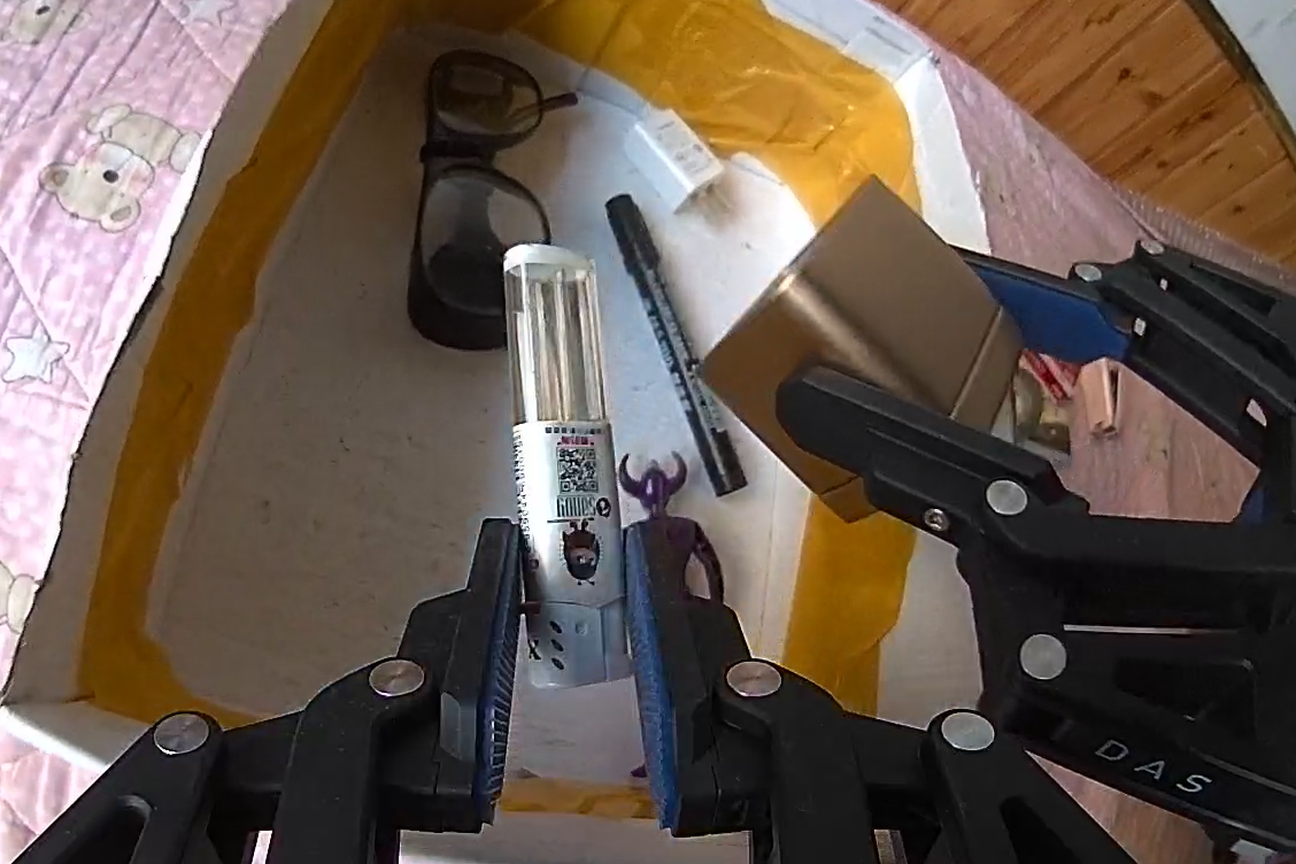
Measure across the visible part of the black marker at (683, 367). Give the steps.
Real size: about 13.3 cm
Edge pixels: (616, 195), (732, 490)
Apparent size = sqrt((732 - 616)^2 + (490 - 195)^2) = 317 px
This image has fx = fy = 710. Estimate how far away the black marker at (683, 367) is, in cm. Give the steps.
Depth = focal length * real size / apparent size = 710 * 13.3 / 317 = 29.8 cm
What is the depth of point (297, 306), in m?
0.246
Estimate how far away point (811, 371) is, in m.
0.125
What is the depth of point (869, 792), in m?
0.063
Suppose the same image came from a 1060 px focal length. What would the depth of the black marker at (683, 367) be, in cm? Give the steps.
Depth = focal length * real size / apparent size = 1060 * 13.3 / 317 = 44.5 cm
